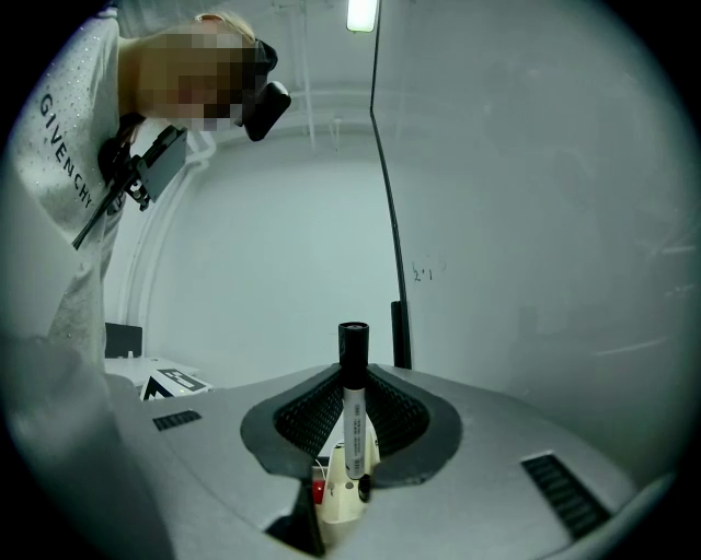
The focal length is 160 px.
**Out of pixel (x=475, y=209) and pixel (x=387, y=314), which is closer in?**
pixel (x=475, y=209)

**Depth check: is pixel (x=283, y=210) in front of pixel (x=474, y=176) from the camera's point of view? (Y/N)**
N

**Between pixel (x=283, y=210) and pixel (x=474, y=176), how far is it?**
~185 cm

